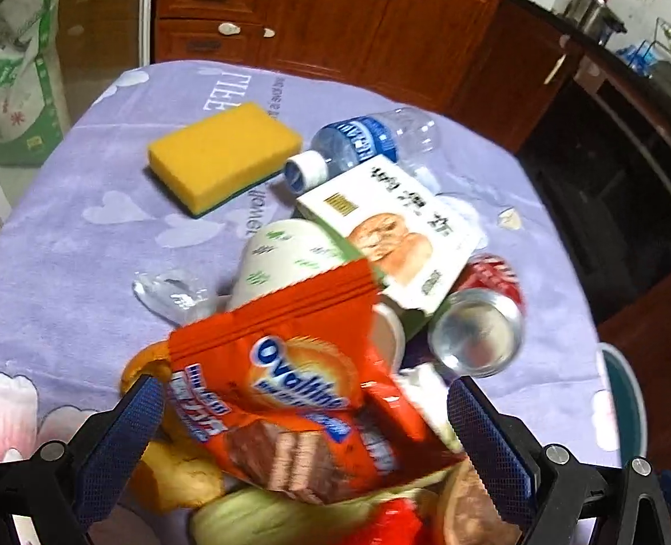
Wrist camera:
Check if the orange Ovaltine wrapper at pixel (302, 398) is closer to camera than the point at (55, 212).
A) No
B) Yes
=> B) Yes
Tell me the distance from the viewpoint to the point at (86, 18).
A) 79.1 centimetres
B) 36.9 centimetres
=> A) 79.1 centimetres
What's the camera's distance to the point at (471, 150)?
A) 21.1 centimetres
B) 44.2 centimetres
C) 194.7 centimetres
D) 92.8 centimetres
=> B) 44.2 centimetres
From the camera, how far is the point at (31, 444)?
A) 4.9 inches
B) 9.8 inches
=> A) 4.9 inches
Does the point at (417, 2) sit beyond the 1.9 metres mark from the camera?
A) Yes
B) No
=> B) No
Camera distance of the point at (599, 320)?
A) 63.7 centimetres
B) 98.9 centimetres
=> A) 63.7 centimetres
